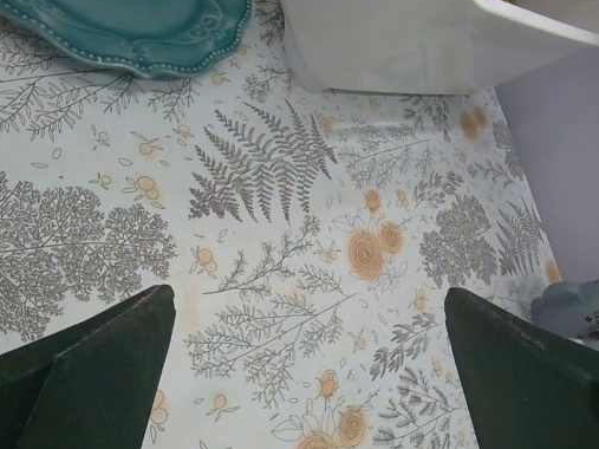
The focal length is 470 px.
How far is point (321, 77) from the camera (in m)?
0.384
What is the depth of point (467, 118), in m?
0.587
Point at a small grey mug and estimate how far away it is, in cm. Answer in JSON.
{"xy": [583, 308], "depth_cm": 50.7}
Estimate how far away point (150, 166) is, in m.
0.299
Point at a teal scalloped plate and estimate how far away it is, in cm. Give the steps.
Position in the image: (110, 7)
Opposite edges: (4, 15), (248, 15)
Span in pixels = 248 - 4 = 244 px
Real span ≈ 16.4 cm
Depth = focal length · real span / span in pixels = 470 · 16.4 / 244 = 31.6 cm
